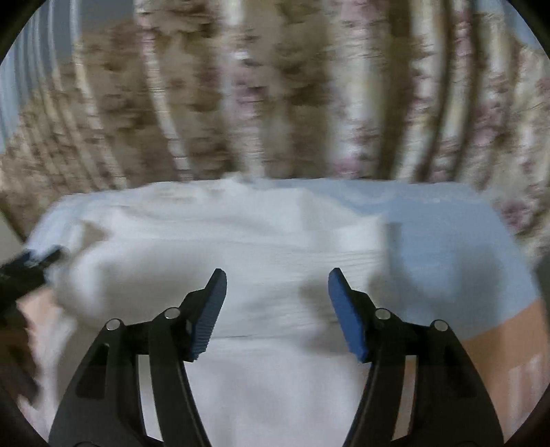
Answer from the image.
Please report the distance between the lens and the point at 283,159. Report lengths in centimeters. The z-distance from the camera to the point at 283,159 is 45.2 centimeters.
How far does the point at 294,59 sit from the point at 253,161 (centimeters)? The direct distance between the point at 253,161 and the point at 294,59 works out to 23.9 centimeters.
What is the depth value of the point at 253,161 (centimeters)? The estimated depth of the point at 253,161 from the camera is 44.1 centimeters.
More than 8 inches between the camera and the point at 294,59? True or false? True
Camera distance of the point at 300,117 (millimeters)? The z-distance from the camera to the point at 300,117 is 438 millimeters.
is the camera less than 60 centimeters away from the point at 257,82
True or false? True
